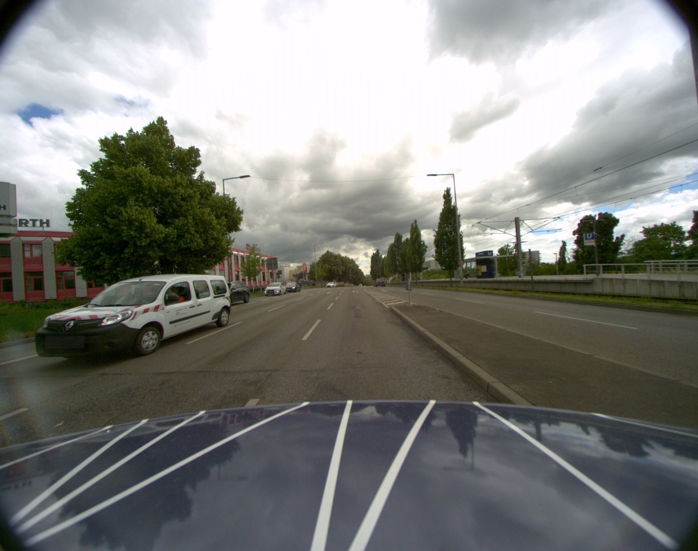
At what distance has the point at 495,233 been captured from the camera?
25.7m

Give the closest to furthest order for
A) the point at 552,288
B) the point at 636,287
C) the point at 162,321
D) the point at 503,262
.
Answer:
the point at 162,321
the point at 636,287
the point at 552,288
the point at 503,262

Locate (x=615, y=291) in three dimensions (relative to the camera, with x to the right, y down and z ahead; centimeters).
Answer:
(1676, 85, 1548)

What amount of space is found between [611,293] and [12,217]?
38413 mm

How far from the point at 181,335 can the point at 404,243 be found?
144 ft

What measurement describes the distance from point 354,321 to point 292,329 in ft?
7.69

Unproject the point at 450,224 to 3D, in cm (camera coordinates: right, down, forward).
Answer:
(1042, -559, 2554)

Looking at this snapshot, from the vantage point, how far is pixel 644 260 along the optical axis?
26919 millimetres

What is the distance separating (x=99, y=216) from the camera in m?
13.2

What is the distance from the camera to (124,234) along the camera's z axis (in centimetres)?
1275

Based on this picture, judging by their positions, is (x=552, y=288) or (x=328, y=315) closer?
(x=328, y=315)

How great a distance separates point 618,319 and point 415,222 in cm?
3065

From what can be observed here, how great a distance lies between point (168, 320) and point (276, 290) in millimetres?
21330

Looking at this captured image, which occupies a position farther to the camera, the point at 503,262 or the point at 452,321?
the point at 503,262

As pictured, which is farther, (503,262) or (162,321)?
(503,262)

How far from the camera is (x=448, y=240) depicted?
2522 cm

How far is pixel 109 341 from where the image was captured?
4688 millimetres

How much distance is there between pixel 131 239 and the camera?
12087 millimetres

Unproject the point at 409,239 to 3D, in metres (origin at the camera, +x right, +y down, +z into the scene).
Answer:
(10.18, -6.69, 42.30)

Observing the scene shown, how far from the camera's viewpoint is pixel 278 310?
43.5ft

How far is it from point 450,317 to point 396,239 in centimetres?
4016

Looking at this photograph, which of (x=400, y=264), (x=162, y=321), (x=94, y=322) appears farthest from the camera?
(x=400, y=264)

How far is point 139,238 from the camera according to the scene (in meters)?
12.0
